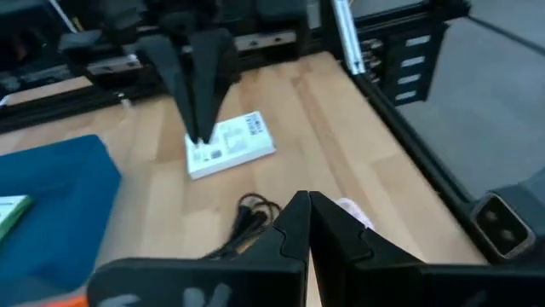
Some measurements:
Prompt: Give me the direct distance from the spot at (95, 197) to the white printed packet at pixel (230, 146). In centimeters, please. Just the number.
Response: 17.3

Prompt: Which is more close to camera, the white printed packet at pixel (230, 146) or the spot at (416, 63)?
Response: white printed packet at pixel (230, 146)

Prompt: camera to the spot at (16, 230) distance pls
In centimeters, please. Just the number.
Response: 35.7

